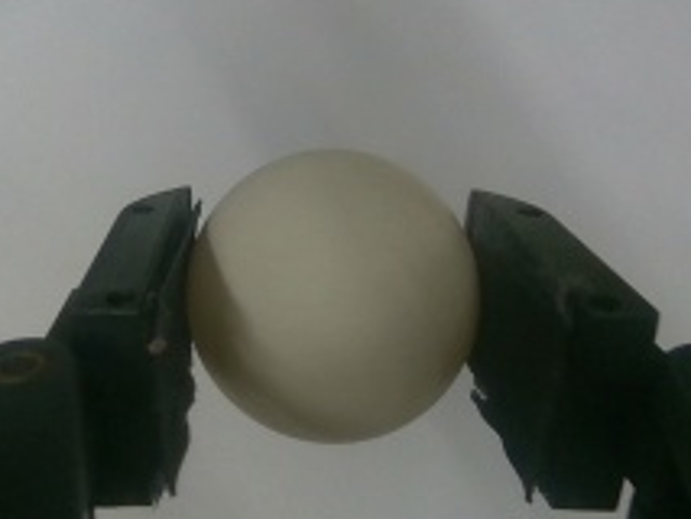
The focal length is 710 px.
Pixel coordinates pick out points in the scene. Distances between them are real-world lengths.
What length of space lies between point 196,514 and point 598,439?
0.22m

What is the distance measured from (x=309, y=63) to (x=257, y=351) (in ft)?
0.68

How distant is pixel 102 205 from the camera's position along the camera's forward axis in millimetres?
261

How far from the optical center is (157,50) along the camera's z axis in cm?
26.5

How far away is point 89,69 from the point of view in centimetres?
26.0

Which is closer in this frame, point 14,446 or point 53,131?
point 14,446

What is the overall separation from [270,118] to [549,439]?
21.2cm

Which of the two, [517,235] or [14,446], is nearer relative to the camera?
[14,446]

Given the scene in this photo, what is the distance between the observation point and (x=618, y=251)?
30.2 cm

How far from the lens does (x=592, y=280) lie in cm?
8.4

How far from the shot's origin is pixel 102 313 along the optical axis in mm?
75

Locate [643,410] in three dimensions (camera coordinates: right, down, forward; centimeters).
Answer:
(3.1, 1.6, 8.1)

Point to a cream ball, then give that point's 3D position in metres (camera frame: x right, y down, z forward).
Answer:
(329, 296), at (-0.002, 0.005, 0.090)

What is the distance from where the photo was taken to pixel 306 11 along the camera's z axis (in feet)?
0.91

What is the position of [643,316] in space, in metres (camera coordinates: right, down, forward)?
(0.031, 0.006, 0.078)

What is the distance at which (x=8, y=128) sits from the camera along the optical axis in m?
0.25

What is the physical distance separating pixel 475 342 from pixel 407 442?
19.0 centimetres

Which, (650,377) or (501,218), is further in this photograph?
(501,218)
